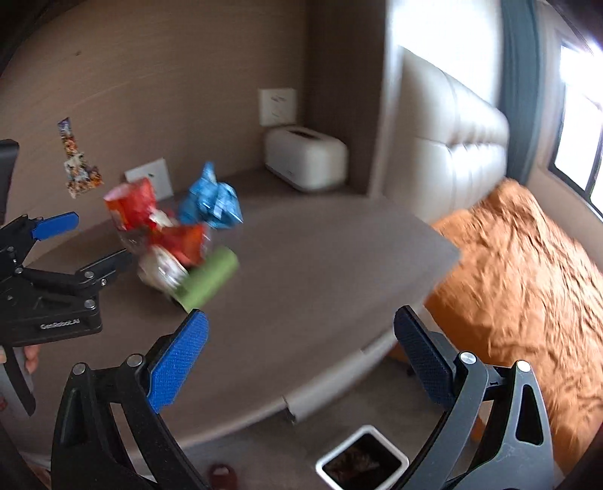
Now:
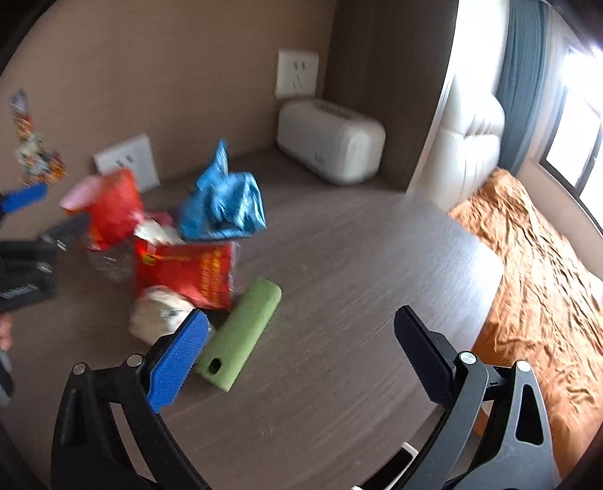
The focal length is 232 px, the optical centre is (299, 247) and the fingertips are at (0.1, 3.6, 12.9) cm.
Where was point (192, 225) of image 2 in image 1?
[187, 217]
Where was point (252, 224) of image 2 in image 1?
[229, 219]
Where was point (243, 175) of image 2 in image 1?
[223, 184]
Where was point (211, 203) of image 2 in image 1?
[198, 202]
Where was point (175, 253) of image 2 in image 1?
[173, 231]
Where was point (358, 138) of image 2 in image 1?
[318, 154]
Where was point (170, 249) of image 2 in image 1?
[170, 229]
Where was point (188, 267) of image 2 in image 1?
[179, 238]
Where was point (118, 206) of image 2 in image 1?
[140, 201]
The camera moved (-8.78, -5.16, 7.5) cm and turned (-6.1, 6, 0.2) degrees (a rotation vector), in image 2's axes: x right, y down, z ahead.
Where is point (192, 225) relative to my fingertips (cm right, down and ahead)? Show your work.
Match in image 1: (187, 217)
Lens distortion: too large to triangulate
Depth ~ 19.8 cm
Right of the camera ~ -10.0 cm
Down from the camera ~ -2.0 cm
From the fingertips = (right, down, depth) - fingertips = (-10.0, -2.0, 19.8) - (0.1, 3.6, 12.9) = (-10.1, -5.6, 6.9) cm
Would closing now pinch that exact spot? no
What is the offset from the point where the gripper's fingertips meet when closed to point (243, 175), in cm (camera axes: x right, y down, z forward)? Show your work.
Match in image 1: (223, 184)
Lens distortion: too large to triangulate
Depth ~ 20.9 cm
Right of the camera ~ -5.4 cm
Down from the camera ~ -6.8 cm
From the fingertips = (right, down, depth) - fingertips = (-5.4, -6.8, 20.9) - (0.1, 3.6, 12.9) = (-5.5, -10.4, 8.0) cm
Would closing now pinch that exact spot? no
